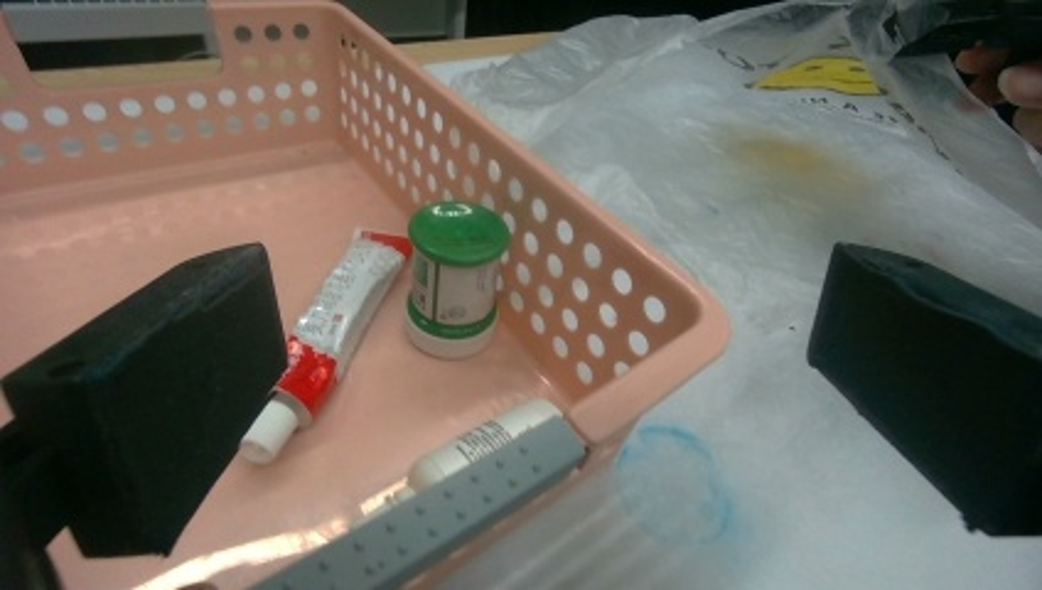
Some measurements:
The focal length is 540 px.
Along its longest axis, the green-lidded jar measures 0.064 m.
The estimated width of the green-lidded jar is 0.033 m.
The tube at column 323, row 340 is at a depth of 0.206 m.
